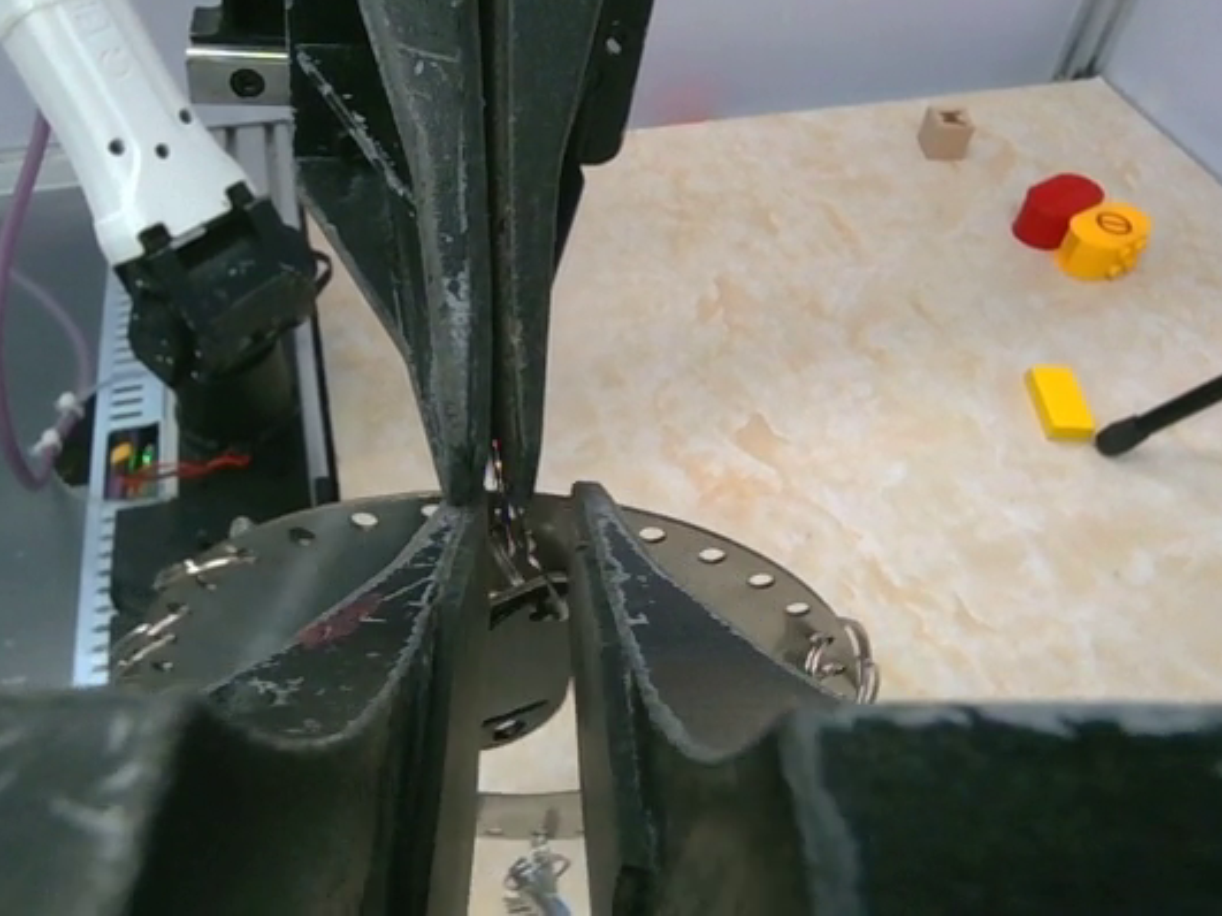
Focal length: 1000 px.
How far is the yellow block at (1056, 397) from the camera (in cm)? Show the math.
Actual span: about 4.8 cm
Endpoints: (1044, 367), (1074, 437)
Span in pixels = sqrt((1074 - 1044)^2 + (437 - 367)^2) = 76 px
Distance from the camera = focal length * actual span / span in pixels = 1000 * 4.8 / 76 = 63.2 cm
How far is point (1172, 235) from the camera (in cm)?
73.2
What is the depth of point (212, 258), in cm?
46.0
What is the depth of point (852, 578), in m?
0.52
